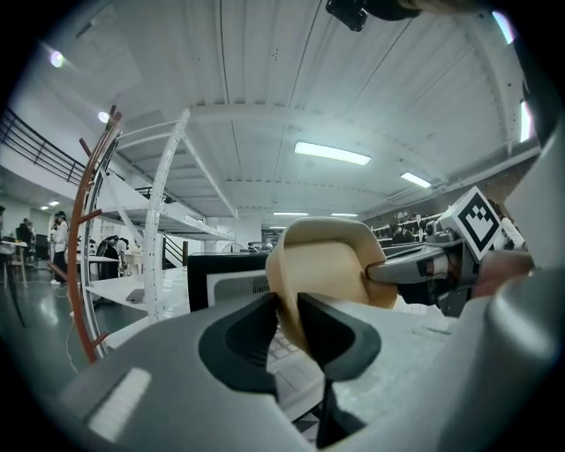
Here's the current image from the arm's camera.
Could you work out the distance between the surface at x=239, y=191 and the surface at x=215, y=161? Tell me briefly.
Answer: Best guess: 4.4 feet.
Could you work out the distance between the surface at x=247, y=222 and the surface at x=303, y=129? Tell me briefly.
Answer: Best guess: 13.4 feet.
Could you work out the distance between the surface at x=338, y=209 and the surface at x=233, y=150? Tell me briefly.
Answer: Best guess: 13.8 feet.
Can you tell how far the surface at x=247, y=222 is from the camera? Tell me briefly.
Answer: I'd say 16.9 feet.
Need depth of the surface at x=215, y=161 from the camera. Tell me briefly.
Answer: The camera is 7.5 feet from the surface at x=215, y=161.
